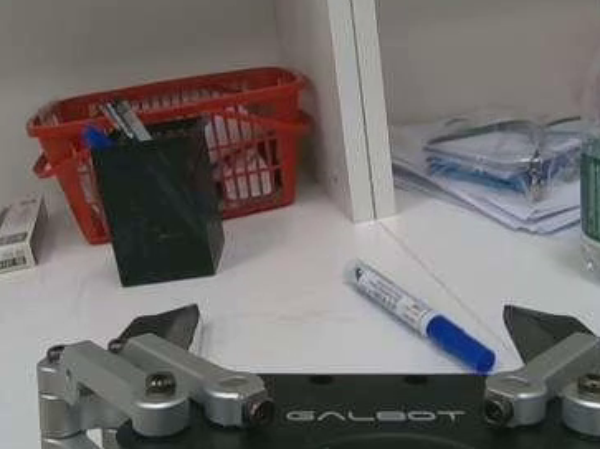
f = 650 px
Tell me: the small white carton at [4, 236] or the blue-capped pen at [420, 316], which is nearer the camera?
The blue-capped pen.
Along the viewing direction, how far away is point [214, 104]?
54.3 cm.
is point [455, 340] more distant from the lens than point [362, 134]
Nope.
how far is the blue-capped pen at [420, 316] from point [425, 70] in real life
47.9 cm.
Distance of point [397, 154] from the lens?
63.2 cm.
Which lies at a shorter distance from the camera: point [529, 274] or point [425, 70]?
Point [529, 274].
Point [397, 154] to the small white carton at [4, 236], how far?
36.8 cm.
